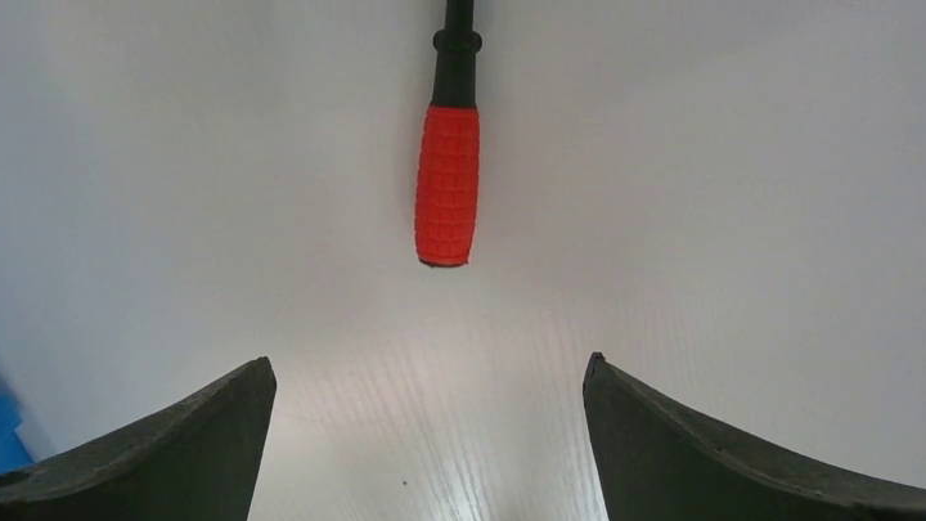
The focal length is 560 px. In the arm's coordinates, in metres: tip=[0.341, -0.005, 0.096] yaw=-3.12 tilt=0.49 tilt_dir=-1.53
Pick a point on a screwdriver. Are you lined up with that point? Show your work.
Screwdriver: at (445, 212)
Where the gripper would land: (428, 270)
Offset right in the picture ≈ 0.006 m
Offset up in the picture ≈ 0.029 m
Picture right, in the arm's axes = (cos(yaw), sin(yaw)) = (cos(-3.12), sin(-3.12)) = (-1.000, -0.022)
Picture up, in the arm's axes = (-sin(yaw), cos(yaw)) = (0.022, -1.000)
Move = offset right × picture right + offset up × picture up = 0.006 × (-1.000, -0.022) + 0.029 × (0.022, -1.000) = (-0.005, -0.029) m
Goal = tip + move = (0.341, -0.005) + (-0.005, -0.029) = (0.336, -0.034) m
Distance to move = √((-0.005)² + (-0.029)²) = 0.029 m
Lined up (within 0.02 m)? 0.029 ≥ 0.02, so no
